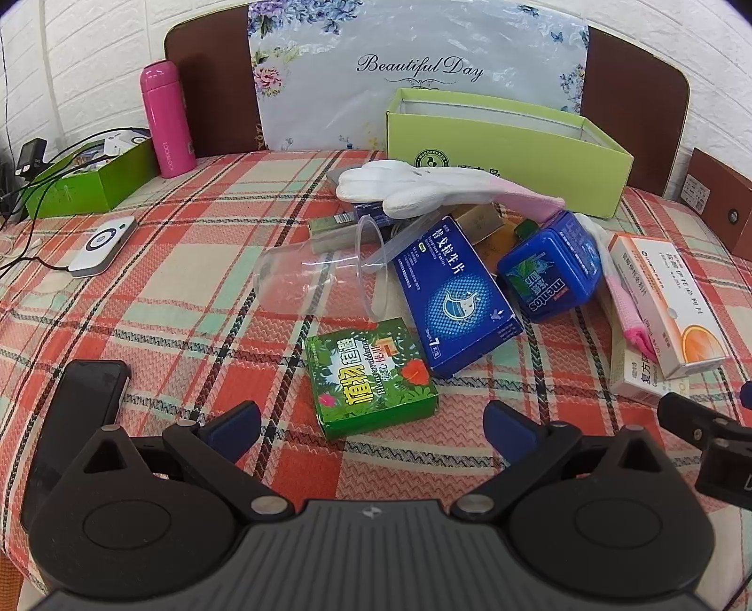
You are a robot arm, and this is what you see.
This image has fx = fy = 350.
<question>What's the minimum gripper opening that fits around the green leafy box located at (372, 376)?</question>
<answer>6.3 cm.</answer>
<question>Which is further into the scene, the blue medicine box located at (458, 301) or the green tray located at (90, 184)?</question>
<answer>The green tray.</answer>
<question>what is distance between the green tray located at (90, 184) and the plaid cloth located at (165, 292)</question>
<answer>30.4 cm.</answer>
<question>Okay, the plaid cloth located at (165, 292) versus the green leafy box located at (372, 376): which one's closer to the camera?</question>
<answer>The green leafy box.</answer>
